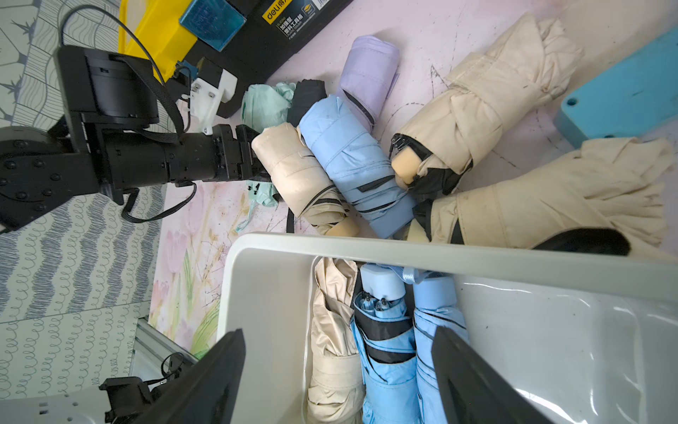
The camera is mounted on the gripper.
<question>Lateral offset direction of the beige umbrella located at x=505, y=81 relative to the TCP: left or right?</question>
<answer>Right, as far as I can tell.</answer>
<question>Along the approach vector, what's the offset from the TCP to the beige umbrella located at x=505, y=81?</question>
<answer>Close to 15.1 centimetres.</answer>
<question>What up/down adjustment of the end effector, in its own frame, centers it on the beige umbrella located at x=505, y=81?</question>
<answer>You'd move 8.7 centimetres up.</answer>
